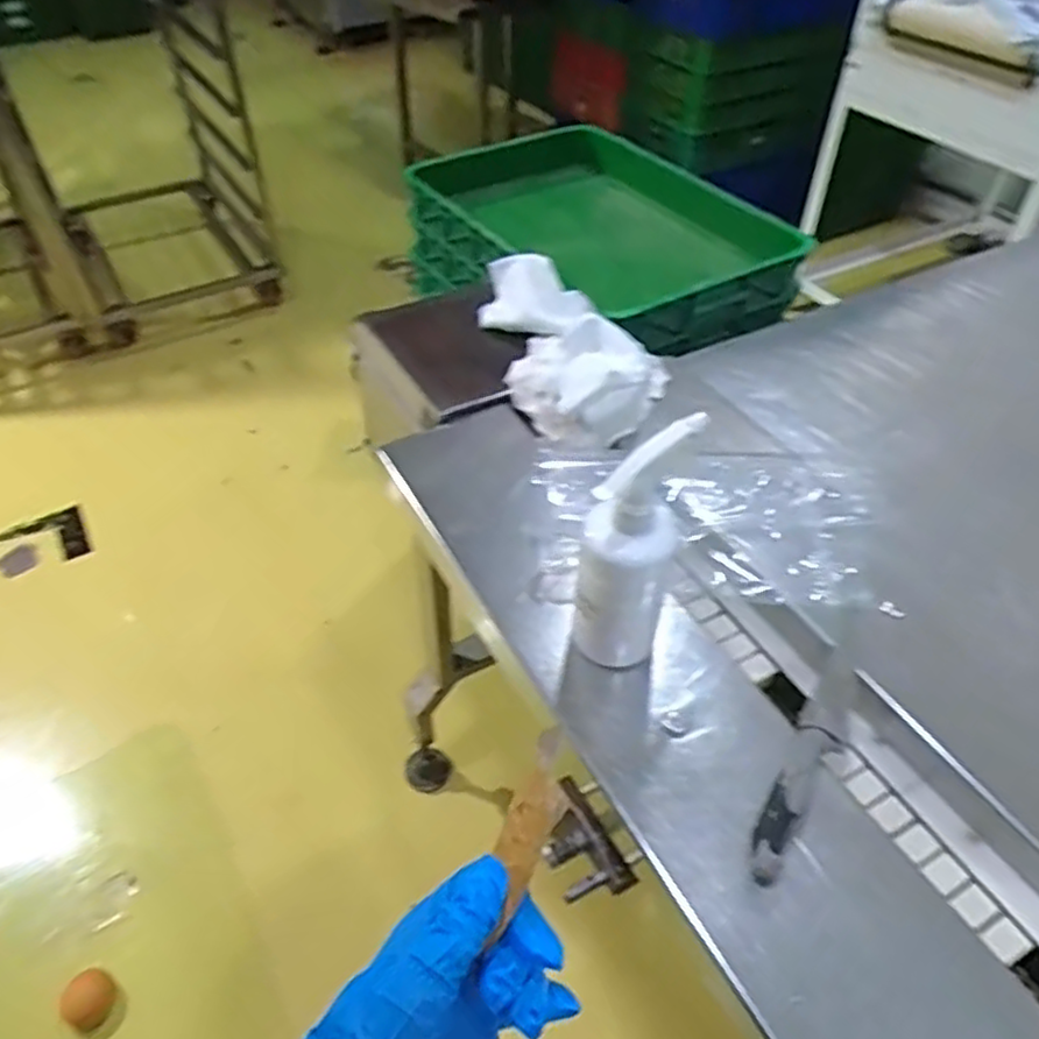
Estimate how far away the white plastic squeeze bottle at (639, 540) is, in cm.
60.5
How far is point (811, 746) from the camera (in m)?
0.600
